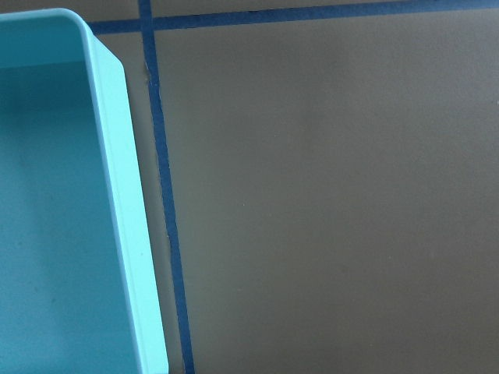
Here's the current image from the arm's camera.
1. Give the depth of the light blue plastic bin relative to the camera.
335 mm
